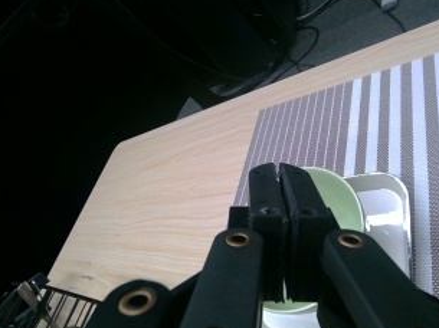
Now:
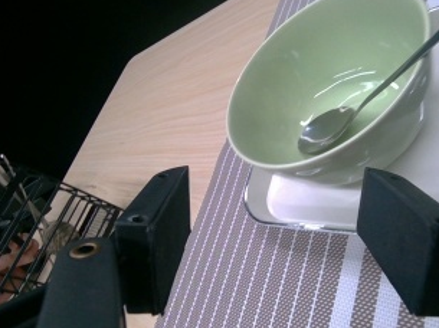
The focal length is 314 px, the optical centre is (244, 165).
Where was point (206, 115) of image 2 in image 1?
[200, 220]
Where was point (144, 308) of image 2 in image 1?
on the gripper
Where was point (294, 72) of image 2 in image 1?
hidden
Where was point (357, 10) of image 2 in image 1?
[320, 182]
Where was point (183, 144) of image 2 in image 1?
[181, 246]
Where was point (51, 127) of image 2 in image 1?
[28, 201]
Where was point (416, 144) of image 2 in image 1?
hidden
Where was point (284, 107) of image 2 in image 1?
hidden
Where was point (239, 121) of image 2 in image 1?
hidden
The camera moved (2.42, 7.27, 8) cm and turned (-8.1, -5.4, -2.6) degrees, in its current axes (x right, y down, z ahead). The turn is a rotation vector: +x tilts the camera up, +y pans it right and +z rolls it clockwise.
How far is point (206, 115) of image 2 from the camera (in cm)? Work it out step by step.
Same point in image 1: (200, 220)
Lens distortion: small
With the camera's turn undone = (200, 220) rotated by (8.1, 5.4, 2.6) degrees = (229, 173)
Shift in y = 173 - 115 = 58 px
Pixels from centre = 173 - 165 = 8 px
Depth = (focal length * move down - pixels from centre * move ahead) / shift = (314 * 7.27 - 8 * 8) / 58 = (2282.78 - 64) / 58 = 2218.78 / 58 = 38.3 cm
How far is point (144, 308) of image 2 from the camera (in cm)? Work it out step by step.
Same point in image 1: it moves with the camera, so can't triangulate
Depth: about 7.3 cm
